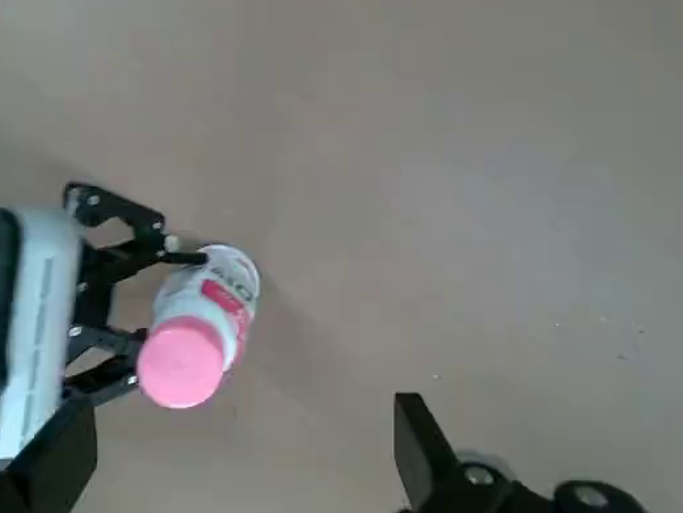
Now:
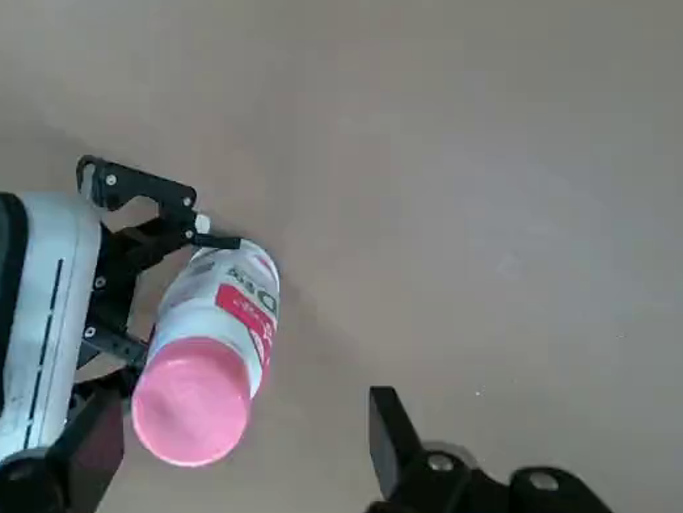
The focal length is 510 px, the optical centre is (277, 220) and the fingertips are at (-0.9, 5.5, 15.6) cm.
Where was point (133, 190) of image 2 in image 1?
[110, 211]
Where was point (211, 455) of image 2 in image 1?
[197, 398]
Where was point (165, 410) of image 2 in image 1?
[163, 365]
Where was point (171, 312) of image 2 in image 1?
[166, 299]
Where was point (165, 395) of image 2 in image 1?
[163, 354]
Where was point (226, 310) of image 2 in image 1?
[209, 297]
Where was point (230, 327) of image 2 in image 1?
[212, 310]
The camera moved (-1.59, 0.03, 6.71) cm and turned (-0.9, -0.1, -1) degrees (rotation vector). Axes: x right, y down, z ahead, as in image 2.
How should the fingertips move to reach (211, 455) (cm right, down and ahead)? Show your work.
Match in image 1: (197, 398)
Lens distortion: small
Corrected for the turn = (197, 398) rotated by (0.9, 0.1, 1) degrees = (195, 388)
Parallax in y = 388 − 455 = -67 px
Pixels from centre = 388 − 220 = 168 px
Depth = (focal length × move down − pixels from centre × move ahead) ÷ parallax = (510 × 0.03 − 168 × 6.71) ÷ (-67) = (15.3 − 1127.28) ÷ (-67) = -1111.98 ÷ (-67) = 16.6 cm
Right of the camera = (x − centre x) × depth ÷ focal length = (211 − 277) × 16.6 ÷ 510 = -2.1 cm
Down from the camera = (y − centre y) × depth ÷ focal length = (455 − 220) × 16.6 ÷ 510 = 7.6 cm
From the fingertips = (right, down, depth) − fingertips = (-2.1, 7.6, 16.6) − (-0.9, 5.5, 15.6) = (-1.2, 2.1, 1.0) cm
Is that point where the fingertips would close? no
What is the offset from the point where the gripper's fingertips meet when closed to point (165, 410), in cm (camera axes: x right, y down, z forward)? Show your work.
Match in image 1: (163, 365)
Lens distortion: small
Corrected for the turn = (163, 365) rotated by (0.9, 0.1, 1) degrees = (162, 354)
Parallax in y = 354 − 410 = -56 px
Pixels from centre = 354 − 220 = 134 px
Depth = (focal length × move down − pixels from centre × move ahead) ÷ parallax = (510 × 0.03 − 134 × 6.71) ÷ (-56) = (15.3 − 899.14) ÷ (-56) = -883.84 ÷ (-56) = 15.8 cm
Right of the camera = (x − centre x) × depth ÷ focal length = (165 − 277) × 15.8 ÷ 510 = -3.5 cm
Down from the camera = (y − centre y) × depth ÷ focal length = (410 − 220) × 15.8 ÷ 510 = 5.9 cm
From the fingertips = (right, down, depth) − fingertips = (-3.5, 5.9, 15.8) − (-0.9, 5.5, 15.6) = (-2.6, 0.4, 0.2) cm
Is that point where the fingertips would close? maybe
